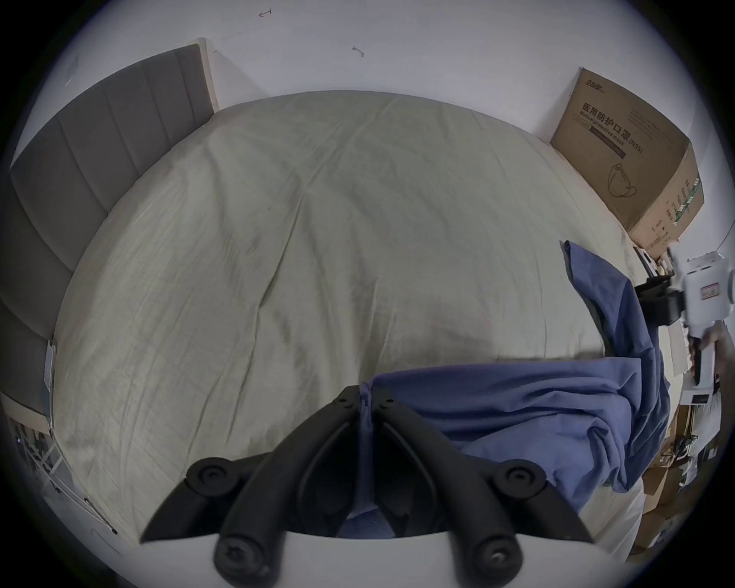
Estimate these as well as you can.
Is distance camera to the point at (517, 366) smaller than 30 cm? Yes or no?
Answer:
Yes.
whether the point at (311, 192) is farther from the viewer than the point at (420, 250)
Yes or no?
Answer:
Yes.
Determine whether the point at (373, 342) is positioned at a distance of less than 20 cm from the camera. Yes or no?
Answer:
Yes.
